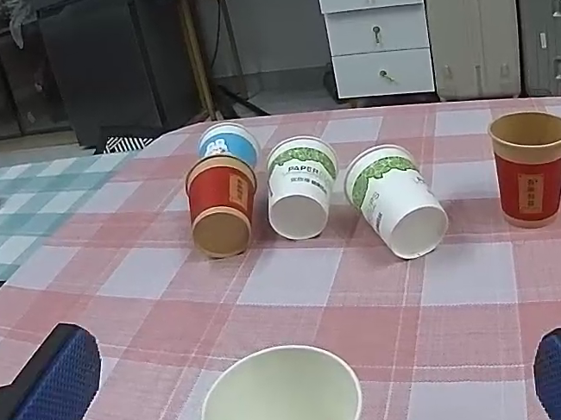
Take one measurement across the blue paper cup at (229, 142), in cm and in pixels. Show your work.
Physical span ≈ 6.5 cm
Edges: (202, 136), (258, 150)
Apparent span = √((258 − 202)² + (150 − 136)²) = 58 px
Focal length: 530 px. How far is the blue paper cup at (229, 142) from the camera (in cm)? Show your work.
Distance from the camera = focal length × physical span / apparent span = 530 × 6.5 / 58 = 59.4 cm
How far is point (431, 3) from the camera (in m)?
1.617
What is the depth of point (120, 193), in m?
0.660
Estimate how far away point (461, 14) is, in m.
1.610
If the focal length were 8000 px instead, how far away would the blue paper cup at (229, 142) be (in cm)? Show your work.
Distance from the camera = focal length × physical span / apparent span = 8000 × 6.5 / 58 = 896.6 cm
